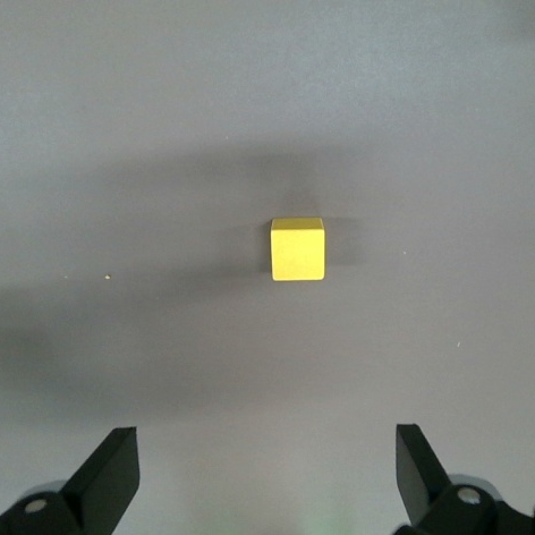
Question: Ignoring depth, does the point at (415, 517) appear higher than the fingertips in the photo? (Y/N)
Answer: N.

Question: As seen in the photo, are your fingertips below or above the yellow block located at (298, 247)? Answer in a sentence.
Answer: In the photo, the fingertips are below the yellow block located at (298, 247).

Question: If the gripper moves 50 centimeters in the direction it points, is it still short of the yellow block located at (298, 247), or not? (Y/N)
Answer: N.

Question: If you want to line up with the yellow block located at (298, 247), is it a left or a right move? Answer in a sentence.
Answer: The yellow block located at (298, 247) is positioned to the gripper's right.

